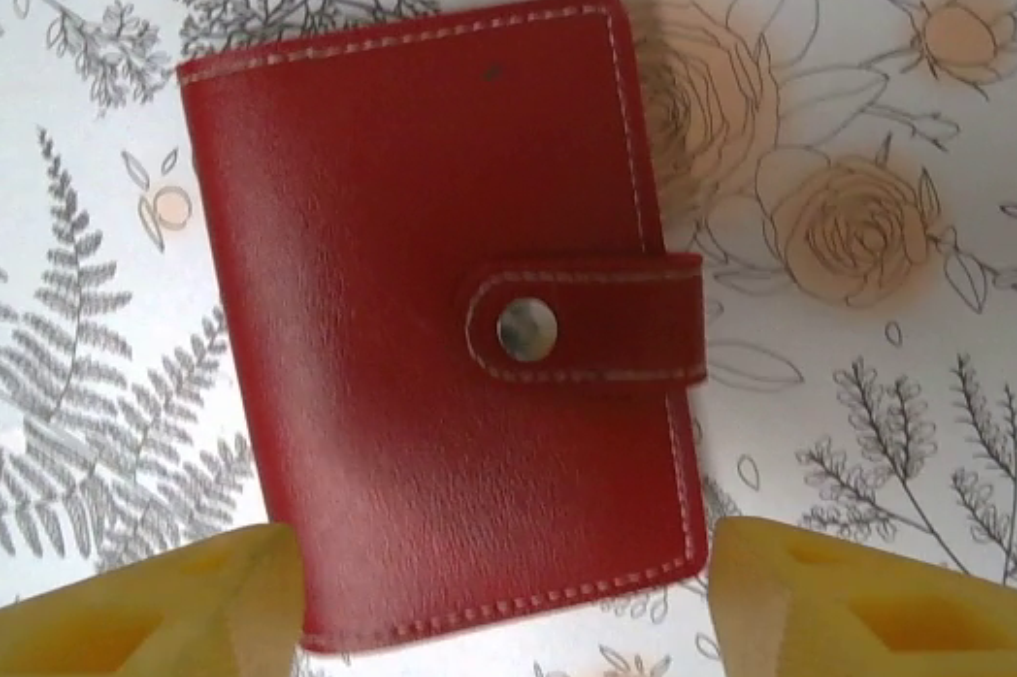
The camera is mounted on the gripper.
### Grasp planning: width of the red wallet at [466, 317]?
~7.9 cm

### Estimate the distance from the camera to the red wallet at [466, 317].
~12.2 cm

